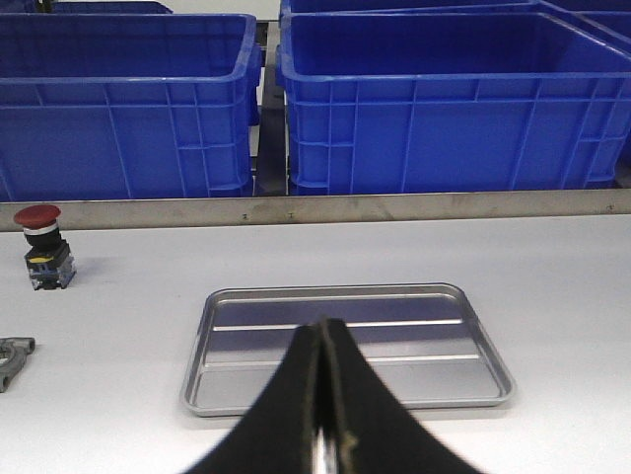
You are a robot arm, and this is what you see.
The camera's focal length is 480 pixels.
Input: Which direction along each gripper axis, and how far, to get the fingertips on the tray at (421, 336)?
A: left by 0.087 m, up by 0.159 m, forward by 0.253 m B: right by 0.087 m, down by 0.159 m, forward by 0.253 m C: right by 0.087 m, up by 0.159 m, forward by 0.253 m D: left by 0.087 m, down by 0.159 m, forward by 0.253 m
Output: B: right by 0.087 m, down by 0.159 m, forward by 0.253 m
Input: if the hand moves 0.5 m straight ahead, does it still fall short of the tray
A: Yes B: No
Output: B: No
